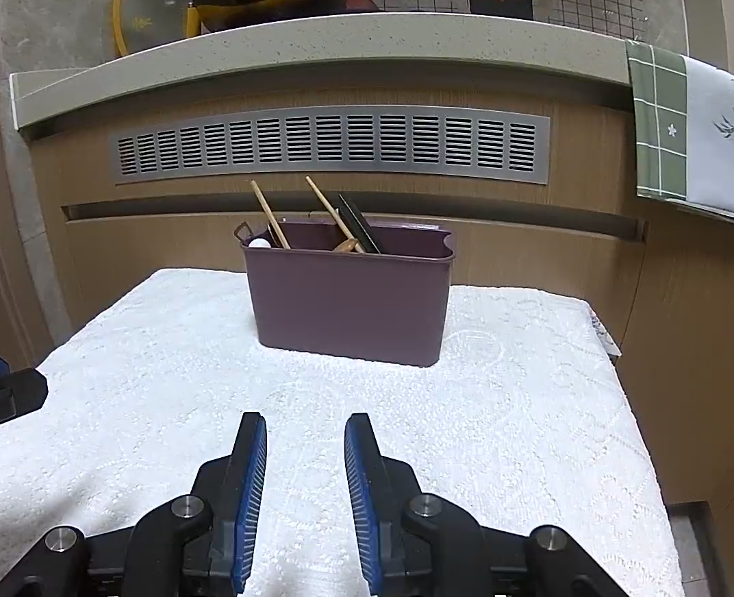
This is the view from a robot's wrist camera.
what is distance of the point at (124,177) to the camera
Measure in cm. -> approx. 52.4 centimeters
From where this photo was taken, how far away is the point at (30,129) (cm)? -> approx. 50.2 centimeters
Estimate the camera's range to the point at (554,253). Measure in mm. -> approx. 483 millimeters
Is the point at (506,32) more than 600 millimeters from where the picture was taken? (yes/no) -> no
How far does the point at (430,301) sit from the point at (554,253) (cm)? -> approx. 23.4 centimeters
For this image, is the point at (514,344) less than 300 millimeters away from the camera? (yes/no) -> no
